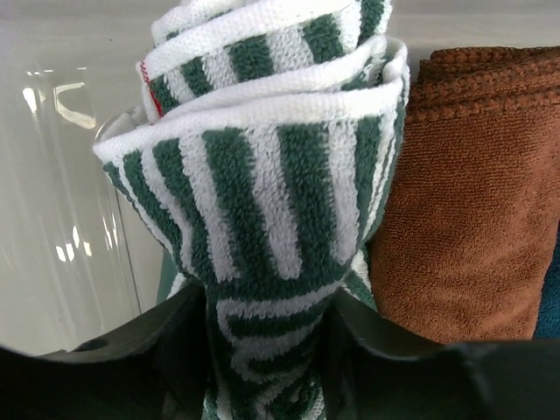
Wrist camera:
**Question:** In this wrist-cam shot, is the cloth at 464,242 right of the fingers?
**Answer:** Yes.

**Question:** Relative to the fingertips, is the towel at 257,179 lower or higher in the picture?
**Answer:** Higher.

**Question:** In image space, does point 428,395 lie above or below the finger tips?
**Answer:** Below.

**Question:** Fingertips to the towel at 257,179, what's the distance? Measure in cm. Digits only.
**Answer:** 8.0

